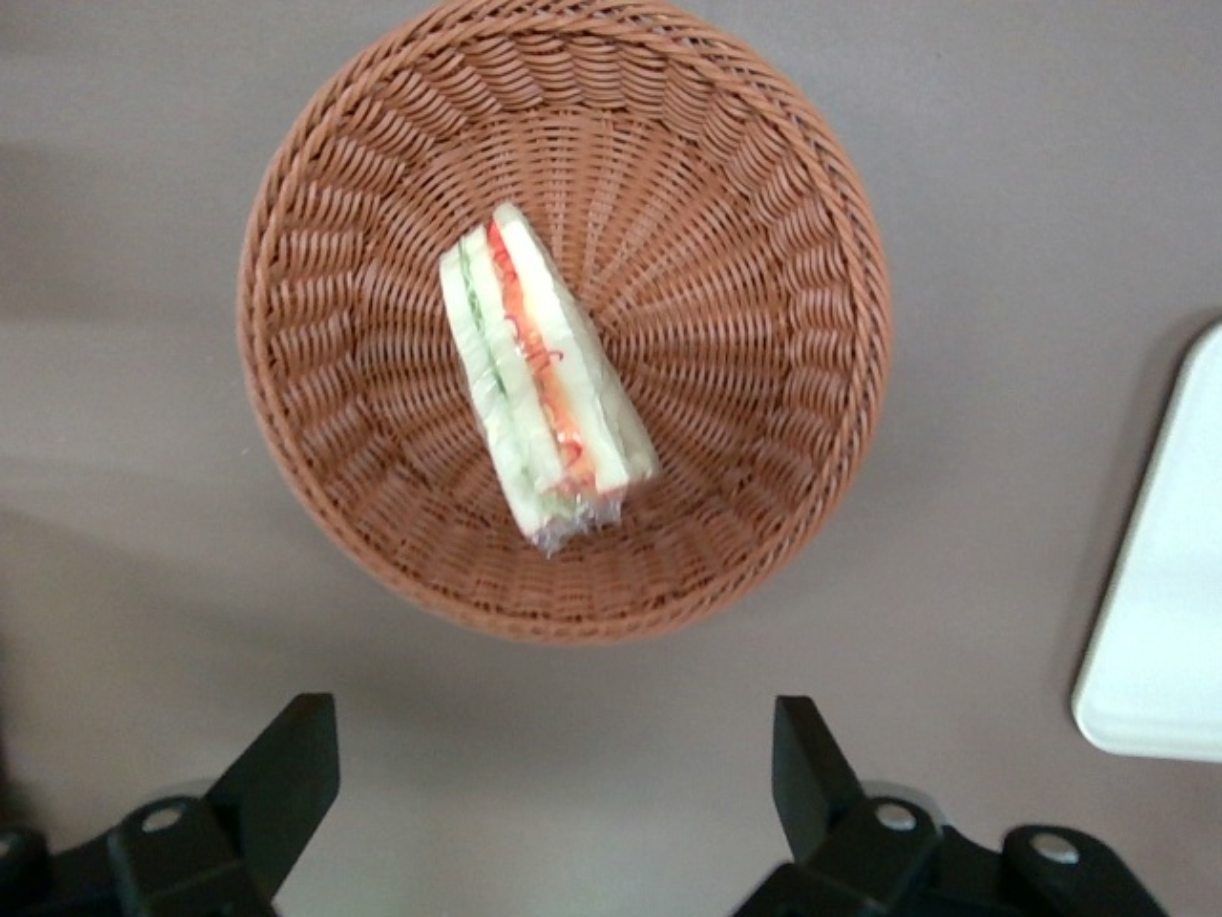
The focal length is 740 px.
Locate a sandwich with one point. Answer None if you can't see it. (539, 405)
Point to any tray, then give the depth in m. Answer None if you can't see it. (1165, 614), 0.42 metres
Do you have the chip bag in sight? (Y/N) N
Point to the whole basket, then give the depth in m. Answer None if you can't see it. (764, 497), 0.37 metres
